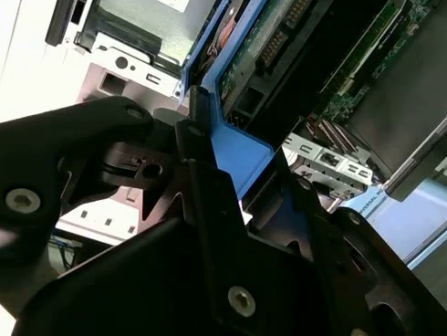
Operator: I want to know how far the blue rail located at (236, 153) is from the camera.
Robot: Approximately 13.2 cm.
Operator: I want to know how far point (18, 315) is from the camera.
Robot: Approximately 6.1 cm.
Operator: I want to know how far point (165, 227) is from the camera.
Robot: Approximately 8.3 cm.
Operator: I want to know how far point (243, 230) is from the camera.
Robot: Approximately 8.4 cm.
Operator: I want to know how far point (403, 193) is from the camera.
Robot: Approximately 36.7 cm.
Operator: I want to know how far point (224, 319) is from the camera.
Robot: Approximately 6.3 cm.
